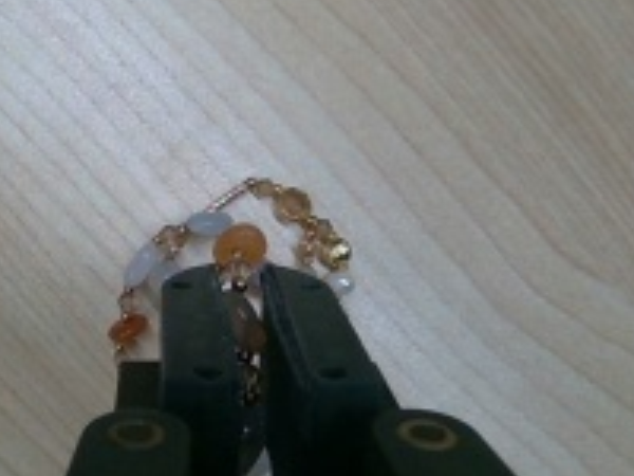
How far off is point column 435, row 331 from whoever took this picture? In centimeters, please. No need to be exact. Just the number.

16

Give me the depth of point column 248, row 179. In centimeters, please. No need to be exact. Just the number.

15

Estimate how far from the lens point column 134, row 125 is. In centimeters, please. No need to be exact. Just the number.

15

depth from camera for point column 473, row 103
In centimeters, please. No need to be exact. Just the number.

16

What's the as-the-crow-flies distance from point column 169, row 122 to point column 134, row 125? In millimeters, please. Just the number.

8

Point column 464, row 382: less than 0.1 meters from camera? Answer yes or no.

No.

